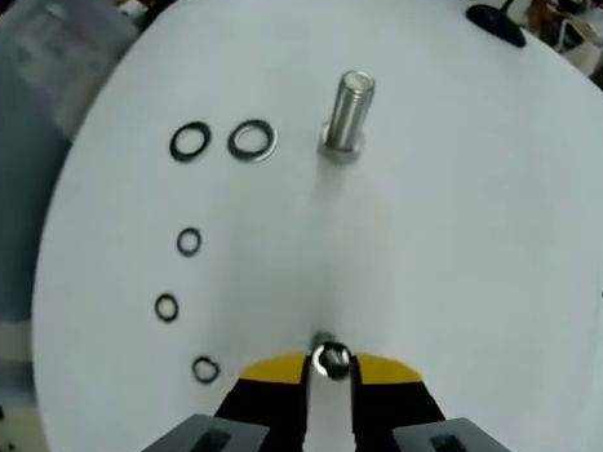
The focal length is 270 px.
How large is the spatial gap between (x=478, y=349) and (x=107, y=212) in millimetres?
289

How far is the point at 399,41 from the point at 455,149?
136 millimetres

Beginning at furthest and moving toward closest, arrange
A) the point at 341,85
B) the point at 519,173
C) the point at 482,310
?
the point at 519,173
the point at 482,310
the point at 341,85

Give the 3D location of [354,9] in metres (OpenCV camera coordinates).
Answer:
(0.055, -0.251, 0.239)

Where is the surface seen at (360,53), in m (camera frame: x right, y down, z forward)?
(0.052, -0.162, 0.215)

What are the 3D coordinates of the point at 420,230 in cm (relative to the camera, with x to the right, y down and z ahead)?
(7.9, 0.3, 17.1)

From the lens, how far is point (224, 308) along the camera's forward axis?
0.16 metres

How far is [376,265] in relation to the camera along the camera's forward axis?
164mm

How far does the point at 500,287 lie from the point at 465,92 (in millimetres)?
185

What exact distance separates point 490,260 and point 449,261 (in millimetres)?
38

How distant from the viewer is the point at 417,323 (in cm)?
15.5

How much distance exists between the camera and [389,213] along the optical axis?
0.17 meters

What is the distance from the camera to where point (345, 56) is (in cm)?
21.3

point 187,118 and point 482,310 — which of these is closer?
point 482,310

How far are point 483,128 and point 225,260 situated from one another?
241 mm

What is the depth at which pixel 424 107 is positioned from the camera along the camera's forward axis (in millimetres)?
200

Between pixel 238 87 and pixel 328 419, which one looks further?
pixel 238 87

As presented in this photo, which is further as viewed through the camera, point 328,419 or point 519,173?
point 519,173

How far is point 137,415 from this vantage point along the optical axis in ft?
0.44

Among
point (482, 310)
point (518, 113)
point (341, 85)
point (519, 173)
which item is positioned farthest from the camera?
point (518, 113)

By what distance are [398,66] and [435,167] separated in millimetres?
109

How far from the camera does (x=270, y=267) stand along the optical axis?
6.42 inches

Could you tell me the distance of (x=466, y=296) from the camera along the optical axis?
0.16m
